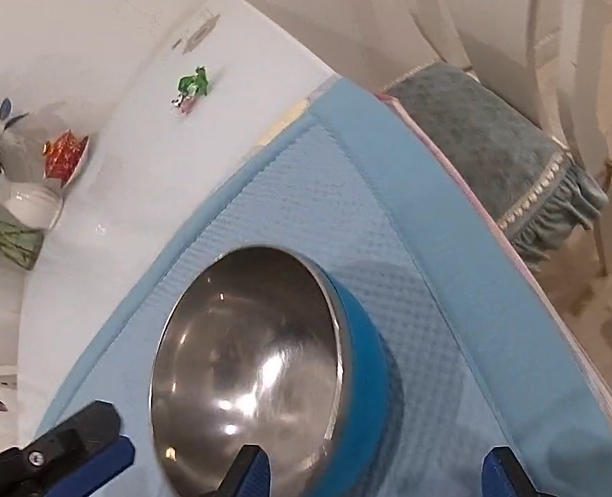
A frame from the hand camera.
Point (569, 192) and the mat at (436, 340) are 43.7 cm apart.
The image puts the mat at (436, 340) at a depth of 18.5 cm.
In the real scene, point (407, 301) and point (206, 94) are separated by 39.9 cm, point to point.
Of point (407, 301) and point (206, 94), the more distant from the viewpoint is point (206, 94).
